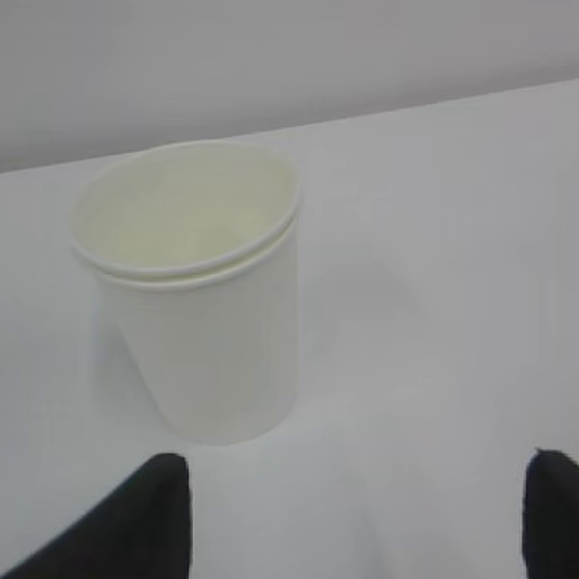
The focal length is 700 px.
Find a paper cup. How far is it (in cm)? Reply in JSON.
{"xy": [183, 232], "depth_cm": 24.6}
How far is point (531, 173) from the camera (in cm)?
38.1
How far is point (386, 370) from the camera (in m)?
0.273
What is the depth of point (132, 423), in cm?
25.9
